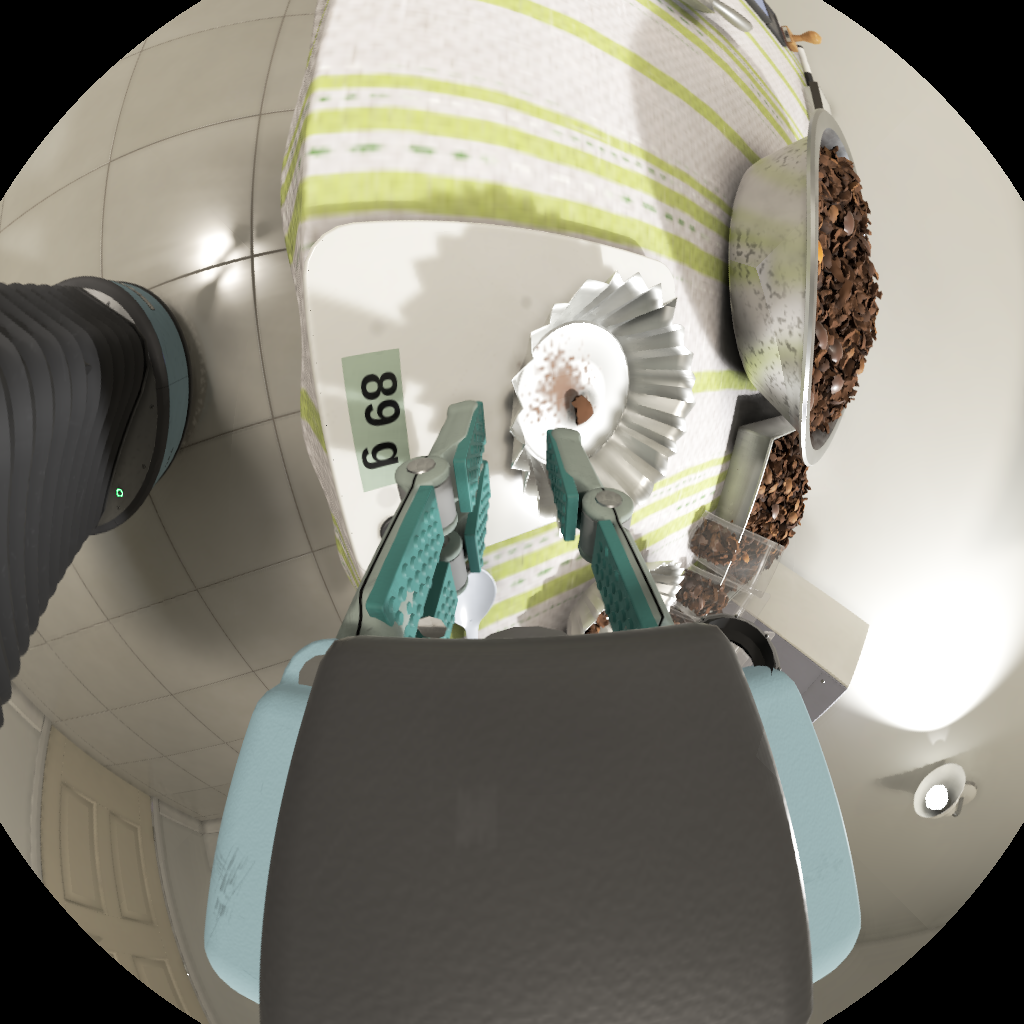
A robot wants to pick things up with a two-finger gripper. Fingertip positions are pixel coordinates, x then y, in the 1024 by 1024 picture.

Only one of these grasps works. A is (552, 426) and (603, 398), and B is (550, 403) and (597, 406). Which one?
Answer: A

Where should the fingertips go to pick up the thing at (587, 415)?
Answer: [[556, 419], [599, 397]]

